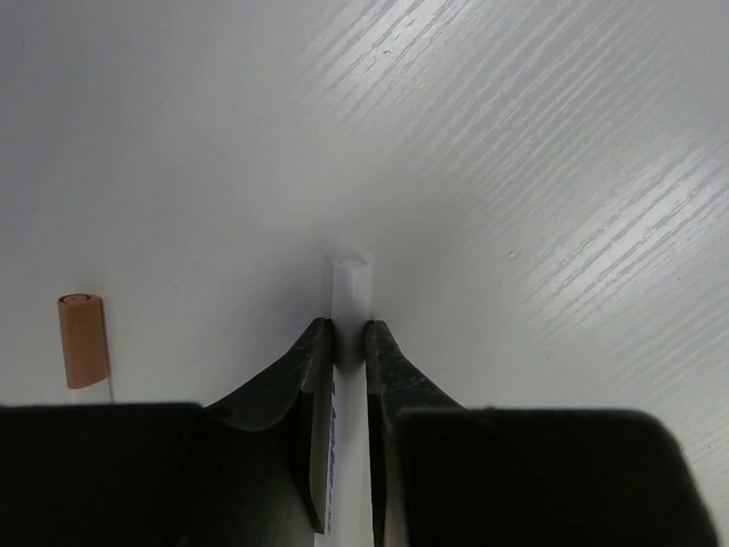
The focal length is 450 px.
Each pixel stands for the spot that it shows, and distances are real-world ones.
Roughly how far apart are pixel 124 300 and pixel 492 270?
4.70 inches

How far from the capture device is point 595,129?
0.126 metres

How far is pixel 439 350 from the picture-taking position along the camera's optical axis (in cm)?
14.7

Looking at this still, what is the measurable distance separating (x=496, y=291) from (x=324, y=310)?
0.055 metres

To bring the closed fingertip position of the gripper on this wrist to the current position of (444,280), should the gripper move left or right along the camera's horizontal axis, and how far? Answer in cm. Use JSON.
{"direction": "right", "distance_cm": 3.0}

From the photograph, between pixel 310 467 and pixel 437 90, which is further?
pixel 437 90

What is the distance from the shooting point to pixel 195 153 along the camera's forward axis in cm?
13.2

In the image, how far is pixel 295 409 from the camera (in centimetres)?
7.6

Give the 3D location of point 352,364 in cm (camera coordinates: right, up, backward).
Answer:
(-0.5, -2.7, -14.3)

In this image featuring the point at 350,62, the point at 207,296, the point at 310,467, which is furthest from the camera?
the point at 207,296

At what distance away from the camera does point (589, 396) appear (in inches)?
5.88

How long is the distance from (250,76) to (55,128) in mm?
61

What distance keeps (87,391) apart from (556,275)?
0.534ft

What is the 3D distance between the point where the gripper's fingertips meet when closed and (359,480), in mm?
55

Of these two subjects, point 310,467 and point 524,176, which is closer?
point 310,467

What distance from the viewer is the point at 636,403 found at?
0.491ft

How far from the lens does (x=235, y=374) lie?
5.98 inches

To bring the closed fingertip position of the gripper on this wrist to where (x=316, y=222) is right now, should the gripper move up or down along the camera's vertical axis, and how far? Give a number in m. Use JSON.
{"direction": "up", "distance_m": 0.034}

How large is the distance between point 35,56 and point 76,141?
0.080 ft

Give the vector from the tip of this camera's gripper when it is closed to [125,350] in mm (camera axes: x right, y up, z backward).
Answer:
(-77, -8, -1)

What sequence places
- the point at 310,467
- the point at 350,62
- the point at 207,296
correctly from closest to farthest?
the point at 310,467
the point at 350,62
the point at 207,296

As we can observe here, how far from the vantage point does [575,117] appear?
0.411ft

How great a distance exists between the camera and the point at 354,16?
12.0 centimetres

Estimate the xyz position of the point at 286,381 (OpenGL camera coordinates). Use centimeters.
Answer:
(-1.7, -2.1, -9.1)

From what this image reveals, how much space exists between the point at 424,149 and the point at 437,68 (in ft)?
0.072

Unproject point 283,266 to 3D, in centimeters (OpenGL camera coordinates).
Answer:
(-2.7, 0.4, -14.1)

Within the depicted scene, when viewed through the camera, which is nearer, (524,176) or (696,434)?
(524,176)
